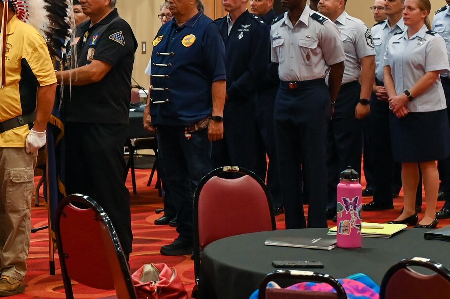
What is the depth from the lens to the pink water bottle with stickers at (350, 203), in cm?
383.2
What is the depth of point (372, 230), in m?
4.102
